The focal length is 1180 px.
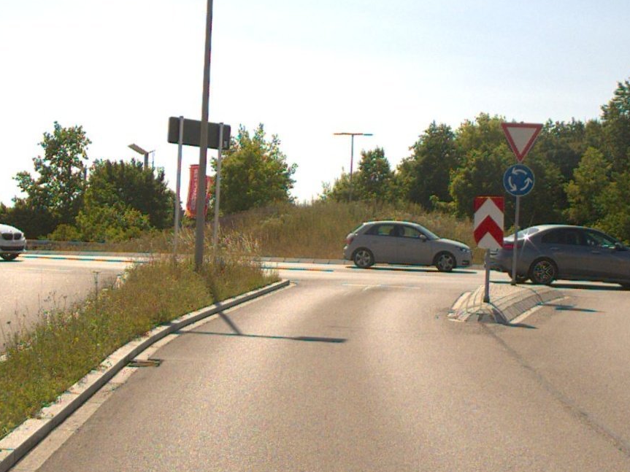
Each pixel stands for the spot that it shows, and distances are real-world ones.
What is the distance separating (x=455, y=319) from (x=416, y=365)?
6.09m

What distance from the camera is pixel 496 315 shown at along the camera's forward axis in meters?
17.1

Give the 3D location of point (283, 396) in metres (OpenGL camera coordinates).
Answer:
(-0.26, -1.25, -9.68)

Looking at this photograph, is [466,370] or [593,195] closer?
[466,370]

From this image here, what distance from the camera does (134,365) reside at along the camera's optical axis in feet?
36.4

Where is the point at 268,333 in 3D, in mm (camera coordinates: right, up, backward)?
(-570, -1116, -14272)

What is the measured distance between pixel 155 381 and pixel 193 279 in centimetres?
909

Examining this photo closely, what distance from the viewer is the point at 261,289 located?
20966 mm

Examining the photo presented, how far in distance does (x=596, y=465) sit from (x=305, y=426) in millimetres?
2029

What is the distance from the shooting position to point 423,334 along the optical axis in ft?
48.4

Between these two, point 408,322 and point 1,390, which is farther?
point 408,322

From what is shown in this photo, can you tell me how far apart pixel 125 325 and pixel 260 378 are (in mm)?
2456

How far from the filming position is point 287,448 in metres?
7.44

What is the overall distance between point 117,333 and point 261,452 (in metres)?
5.15

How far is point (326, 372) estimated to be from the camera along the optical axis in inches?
432

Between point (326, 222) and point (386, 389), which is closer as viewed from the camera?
point (386, 389)

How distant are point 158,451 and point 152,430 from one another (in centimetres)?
73

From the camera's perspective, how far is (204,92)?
22209 millimetres

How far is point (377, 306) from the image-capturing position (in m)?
18.9

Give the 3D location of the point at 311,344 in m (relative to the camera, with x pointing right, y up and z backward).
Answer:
(-0.04, -1.16, -13.24)

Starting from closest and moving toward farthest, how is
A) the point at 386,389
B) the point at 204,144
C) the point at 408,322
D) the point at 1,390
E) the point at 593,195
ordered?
1. the point at 1,390
2. the point at 386,389
3. the point at 408,322
4. the point at 204,144
5. the point at 593,195

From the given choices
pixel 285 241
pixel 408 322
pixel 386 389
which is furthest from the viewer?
pixel 285 241

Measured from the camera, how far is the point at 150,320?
13.2 metres
